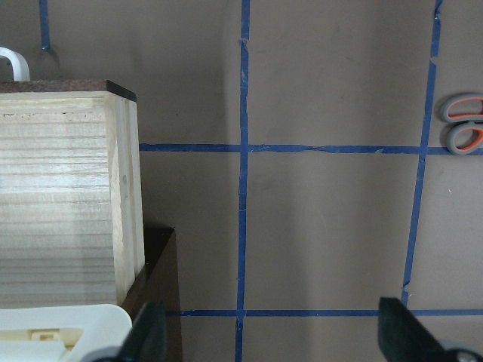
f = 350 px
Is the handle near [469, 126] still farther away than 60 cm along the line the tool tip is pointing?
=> no
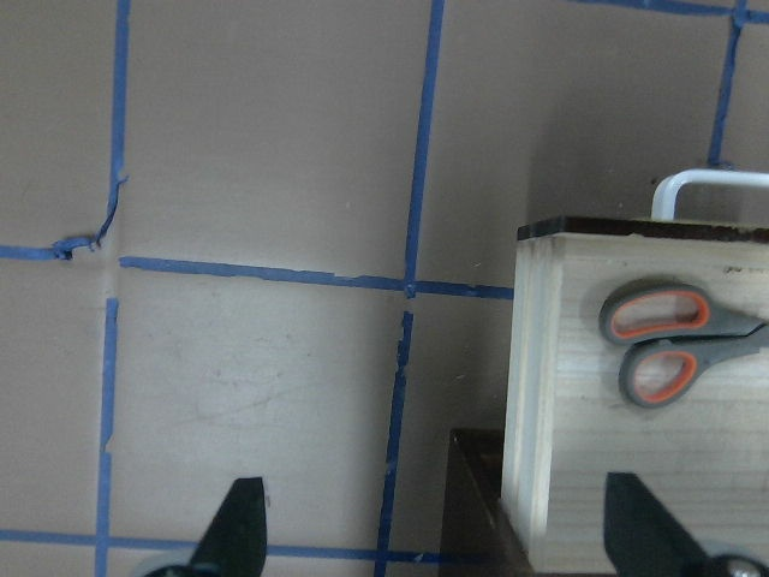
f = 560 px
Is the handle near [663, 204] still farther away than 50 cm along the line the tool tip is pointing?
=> no
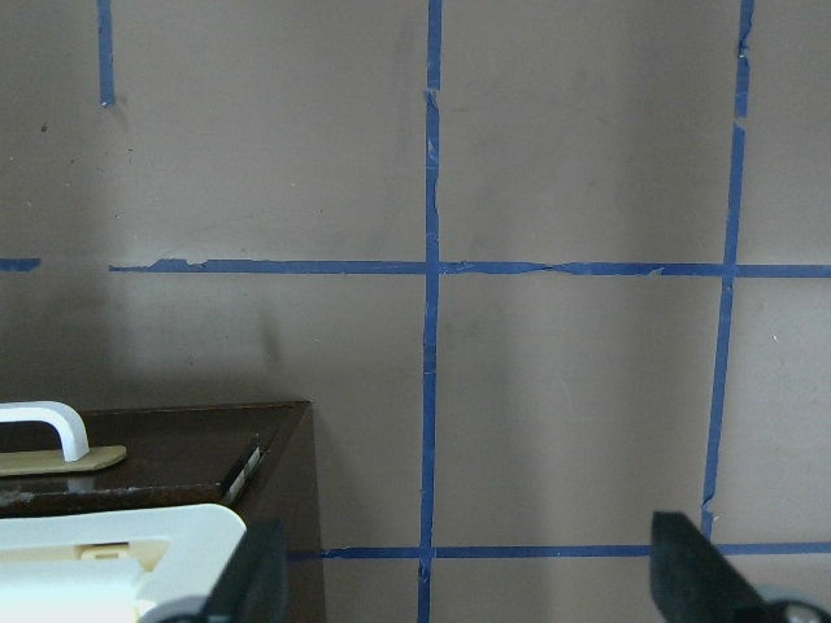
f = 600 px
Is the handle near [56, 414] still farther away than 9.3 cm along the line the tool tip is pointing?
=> yes
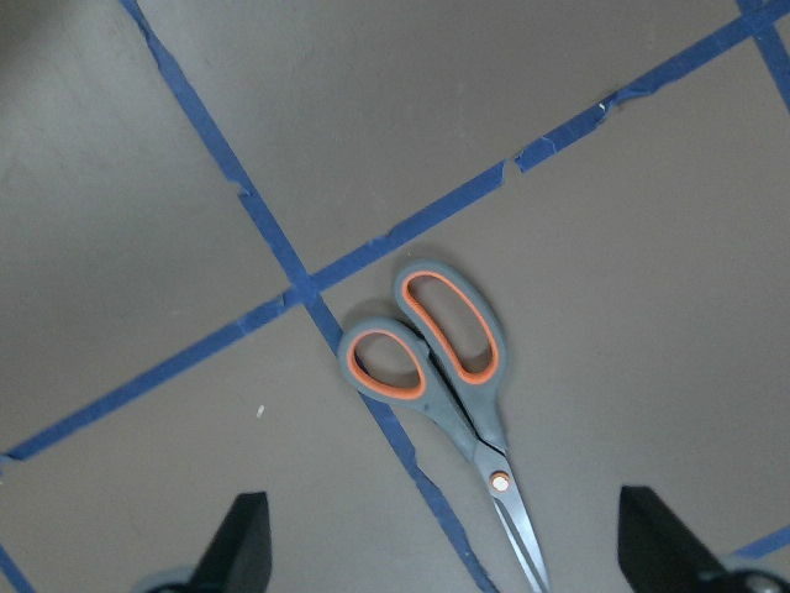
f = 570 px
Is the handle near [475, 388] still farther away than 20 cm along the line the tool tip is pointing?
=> no
